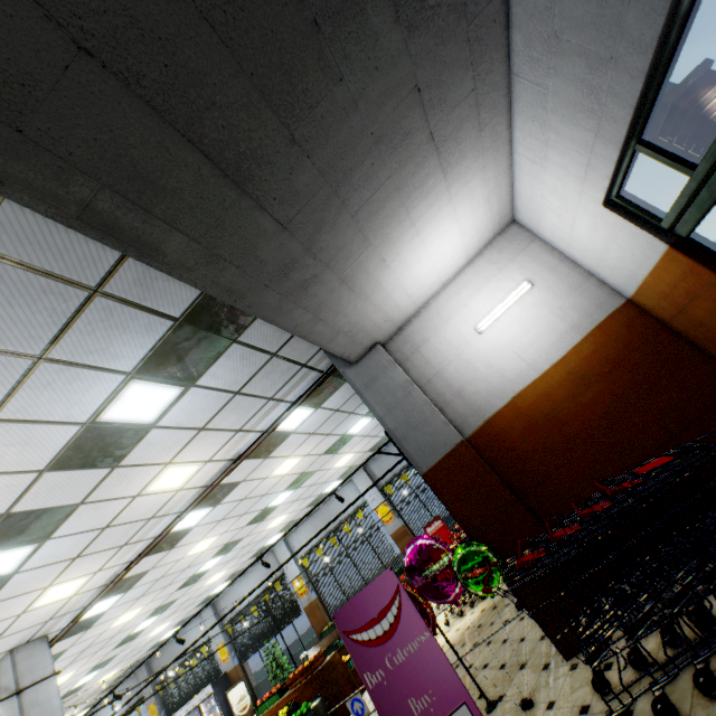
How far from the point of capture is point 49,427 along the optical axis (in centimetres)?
406

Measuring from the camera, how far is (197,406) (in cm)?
543

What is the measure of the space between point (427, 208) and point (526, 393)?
2541 millimetres

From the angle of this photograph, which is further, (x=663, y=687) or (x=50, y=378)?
(x=50, y=378)

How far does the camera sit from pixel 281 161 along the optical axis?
237 centimetres

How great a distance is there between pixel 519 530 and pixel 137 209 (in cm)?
456

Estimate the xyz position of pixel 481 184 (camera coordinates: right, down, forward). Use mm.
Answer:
(1352, -1902, 3914)

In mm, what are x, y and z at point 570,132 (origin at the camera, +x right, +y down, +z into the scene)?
(1771, -1883, 2990)

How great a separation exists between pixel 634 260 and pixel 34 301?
5.57 meters

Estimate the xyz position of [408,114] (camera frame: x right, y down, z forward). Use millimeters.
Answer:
(384, -1837, 2703)

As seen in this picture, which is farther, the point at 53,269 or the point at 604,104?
the point at 53,269

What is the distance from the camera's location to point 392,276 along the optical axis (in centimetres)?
418

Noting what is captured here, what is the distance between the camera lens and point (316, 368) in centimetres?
678

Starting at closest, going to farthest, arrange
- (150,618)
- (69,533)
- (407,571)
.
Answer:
(407,571), (69,533), (150,618)

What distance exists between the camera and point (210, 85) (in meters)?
1.85

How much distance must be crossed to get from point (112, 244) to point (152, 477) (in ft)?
17.1

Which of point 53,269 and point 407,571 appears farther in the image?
point 407,571

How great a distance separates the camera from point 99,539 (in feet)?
21.4

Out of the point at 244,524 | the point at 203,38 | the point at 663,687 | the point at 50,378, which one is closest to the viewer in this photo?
the point at 203,38

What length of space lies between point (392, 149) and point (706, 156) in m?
2.10

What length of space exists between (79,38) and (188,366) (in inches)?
145

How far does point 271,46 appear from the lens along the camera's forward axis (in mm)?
1884

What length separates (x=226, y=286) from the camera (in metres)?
2.84
